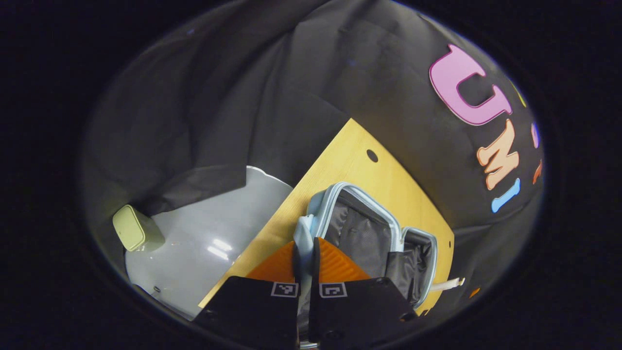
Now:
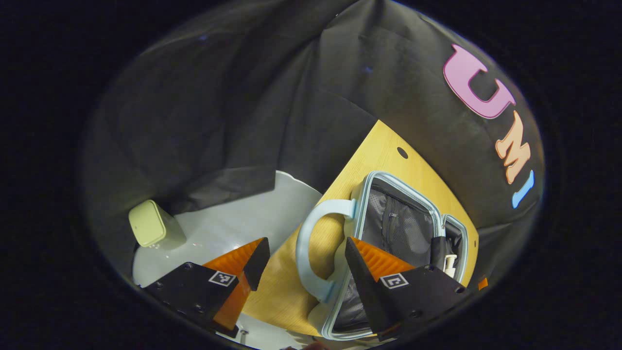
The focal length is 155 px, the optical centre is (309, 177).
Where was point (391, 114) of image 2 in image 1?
[364, 113]
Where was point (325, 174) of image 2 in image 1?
[296, 170]
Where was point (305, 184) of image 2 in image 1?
[277, 179]
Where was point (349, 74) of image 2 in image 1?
[323, 70]
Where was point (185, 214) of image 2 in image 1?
[161, 214]
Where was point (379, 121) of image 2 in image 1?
[351, 120]
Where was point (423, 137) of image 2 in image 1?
[396, 139]
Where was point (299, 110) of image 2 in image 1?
[267, 107]
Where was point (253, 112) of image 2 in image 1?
[219, 112]
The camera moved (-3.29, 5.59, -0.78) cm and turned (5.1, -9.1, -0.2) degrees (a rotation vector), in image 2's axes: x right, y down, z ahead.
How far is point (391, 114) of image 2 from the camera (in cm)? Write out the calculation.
Match in image 1: (364, 113)
Lens distortion: too large to triangulate
Estimated depth ≈ 51.3 cm
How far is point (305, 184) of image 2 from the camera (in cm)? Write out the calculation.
Match in image 1: (277, 179)
Lens distortion: small
Without the rotation = (277, 179) rotated by (-5.1, 9.1, 0.2) degrees = (302, 193)
Disparity in y = 193 - 184 = 9 px, too small to triangulate
Estimated depth ≈ 112.6 cm
